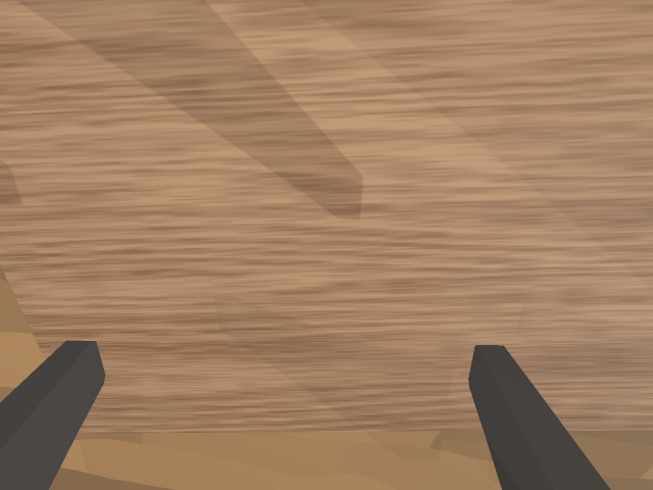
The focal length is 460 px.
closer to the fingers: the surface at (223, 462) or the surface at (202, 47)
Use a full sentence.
Between the surface at (223, 462) and the surface at (202, 47), the end effector is closest to the surface at (202, 47).
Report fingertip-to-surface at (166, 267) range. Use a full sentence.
The distance from the fingertips to the surface at (166, 267) is 6.1 cm.
